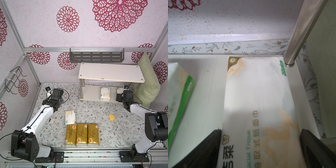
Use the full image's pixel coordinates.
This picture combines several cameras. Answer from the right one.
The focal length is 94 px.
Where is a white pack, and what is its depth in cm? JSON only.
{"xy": [258, 90], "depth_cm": 11.3}
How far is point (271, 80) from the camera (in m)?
0.122
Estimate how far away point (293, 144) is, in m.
0.088
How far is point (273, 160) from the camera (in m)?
0.081
